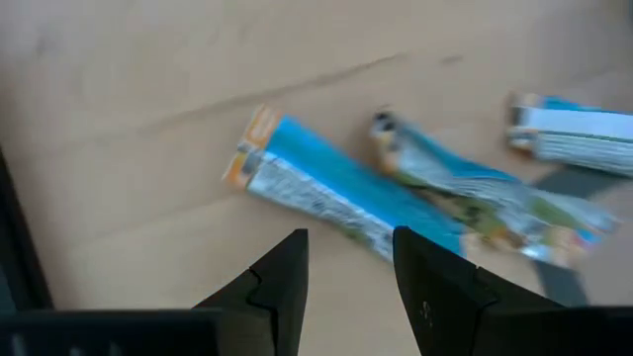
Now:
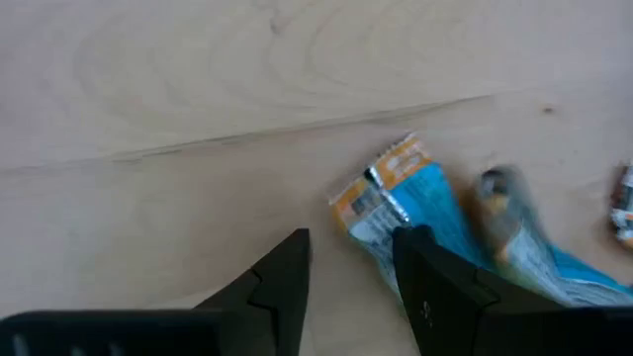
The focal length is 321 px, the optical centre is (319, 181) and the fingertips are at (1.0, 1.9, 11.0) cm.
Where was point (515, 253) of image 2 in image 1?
[408, 166]
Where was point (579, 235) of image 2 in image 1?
[489, 149]
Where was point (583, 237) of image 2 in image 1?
[492, 150]
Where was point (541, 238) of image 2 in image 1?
[436, 154]
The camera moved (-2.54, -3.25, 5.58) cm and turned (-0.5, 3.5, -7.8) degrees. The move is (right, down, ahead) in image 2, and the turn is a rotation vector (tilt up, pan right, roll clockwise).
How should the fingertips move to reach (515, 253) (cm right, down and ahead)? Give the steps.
In image 1: (408, 166)
Lens distortion: small
Without the rotation = (408, 166) rotated by (0.5, -3.5, 7.8) degrees = (389, 174)
Shift in x = 389 - 515 = -126 px
Pixels from centre = 389 - 319 = 70 px
Depth = (focal length · move right - pixels from centre · move ahead) / shift = (321 · (-2.54) - 70 · 5.58) / (-126) = (-815.34 - 390.6) / (-126) = -1205.94 / (-126) = 9.6 cm
Right of the camera = (x - centre x) · depth / focal length = (515 - 319) · 9.6 / 321 = 5.9 cm
Down from the camera = (y - centre y) · depth / focal length = (253 - 181) · 9.6 / 321 = 2.2 cm
From the fingertips = (right, down, depth) - fingertips = (5.9, 2.2, 9.6) - (1.0, 1.9, 11.0) = (4.9, 0.3, -1.4) cm
If I closed now, would that point be between the fingertips? maybe
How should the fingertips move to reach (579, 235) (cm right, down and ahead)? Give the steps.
In image 1: (489, 149)
Lens distortion: small
Without the rotation = (489, 149) rotated by (0.5, -3.5, 7.8) degrees = (468, 169)
Shift in x = 468 - 579 = -111 px
Pixels from centre = 468 - 319 = 149 px
Depth = (focal length · move right - pixels from centre · move ahead) / shift = (321 · (-2.54) - 149 · 5.58) / (-111) = (-815.34 - 831.42) / (-111) = -1646.76 / (-111) = 14.8 cm
Right of the camera ≈ 12.1 cm
Down from the camera ≈ 2.6 cm
From the fingertips = (right, down, depth) - fingertips = (12.1, 2.6, 14.8) - (1.0, 1.9, 11.0) = (11.1, 0.7, 3.8) cm
If I closed now, would that point be between the fingertips? no
